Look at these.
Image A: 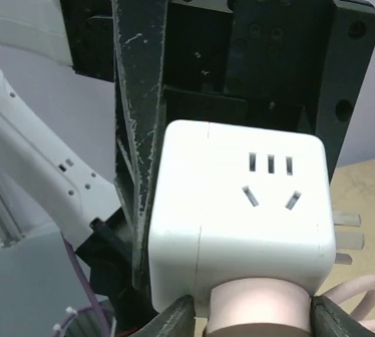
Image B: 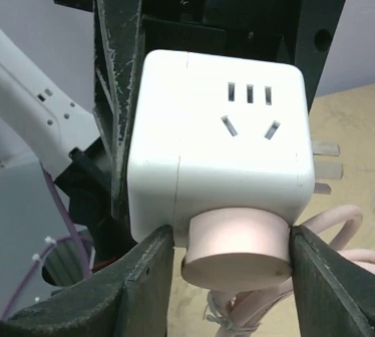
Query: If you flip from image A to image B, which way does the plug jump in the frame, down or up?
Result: up
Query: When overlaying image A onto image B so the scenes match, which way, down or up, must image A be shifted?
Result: up
